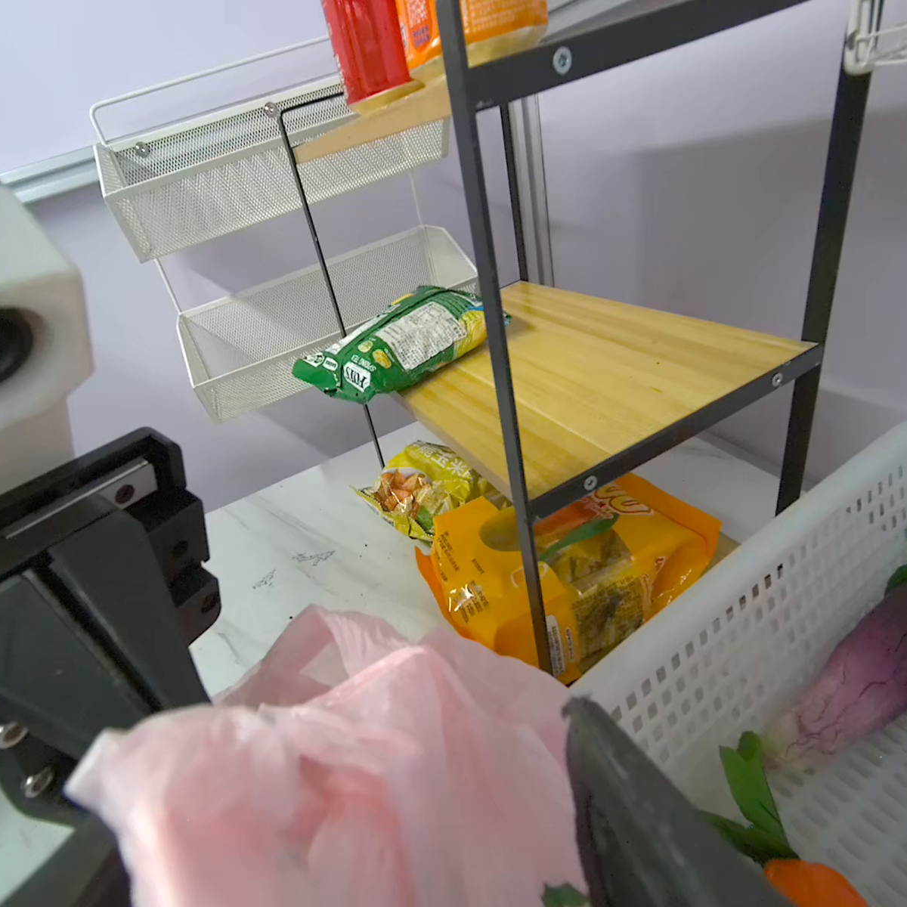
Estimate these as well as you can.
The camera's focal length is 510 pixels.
| viewer distance to the green snack packet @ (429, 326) | 40 centimeters |
| the carrot @ (797, 877) relative offset (hand frame) | 18 centimeters right, 16 centimeters down and 5 centimeters forward |
| left or right from the jaws to the green snack packet | right |
